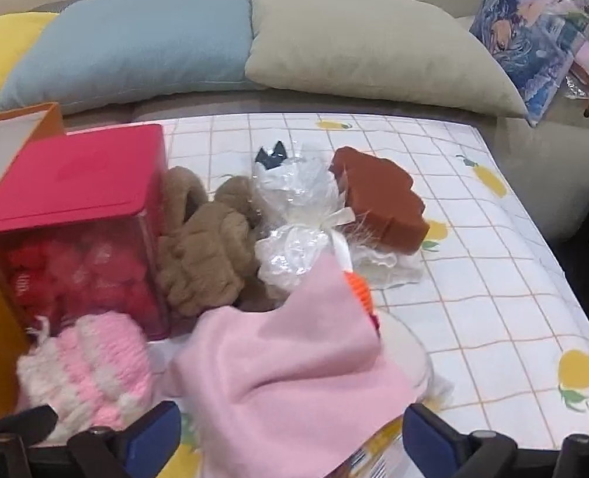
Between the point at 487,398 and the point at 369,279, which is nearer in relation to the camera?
the point at 487,398

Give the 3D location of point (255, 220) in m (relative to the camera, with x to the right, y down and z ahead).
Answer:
(-0.029, -0.013, 0.319)

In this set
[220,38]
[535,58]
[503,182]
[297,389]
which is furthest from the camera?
[535,58]

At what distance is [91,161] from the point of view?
0.277 meters

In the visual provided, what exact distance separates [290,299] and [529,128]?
684mm

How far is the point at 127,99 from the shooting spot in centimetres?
62.2

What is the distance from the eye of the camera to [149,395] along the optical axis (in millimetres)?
260

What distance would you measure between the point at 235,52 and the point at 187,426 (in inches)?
21.33

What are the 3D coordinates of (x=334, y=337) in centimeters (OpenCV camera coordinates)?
(2.2, 5.2, 23.1)

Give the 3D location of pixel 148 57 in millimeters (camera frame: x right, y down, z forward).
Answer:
(-213, -277, 589)

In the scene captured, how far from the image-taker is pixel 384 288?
36.0 centimetres

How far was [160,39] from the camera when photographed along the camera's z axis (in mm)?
602

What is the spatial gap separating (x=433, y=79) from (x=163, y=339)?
0.534 meters

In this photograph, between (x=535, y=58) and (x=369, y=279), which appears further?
(x=535, y=58)

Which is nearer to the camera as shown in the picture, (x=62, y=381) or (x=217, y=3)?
(x=62, y=381)

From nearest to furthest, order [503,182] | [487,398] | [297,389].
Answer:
[297,389] < [487,398] < [503,182]

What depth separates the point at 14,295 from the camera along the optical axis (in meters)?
0.264

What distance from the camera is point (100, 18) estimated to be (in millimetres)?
664

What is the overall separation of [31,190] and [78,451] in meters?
0.238

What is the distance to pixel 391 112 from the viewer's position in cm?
66.5

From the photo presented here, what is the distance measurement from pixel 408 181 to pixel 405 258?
81 mm

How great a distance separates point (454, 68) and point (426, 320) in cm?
45.7

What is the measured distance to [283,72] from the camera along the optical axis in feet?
1.948
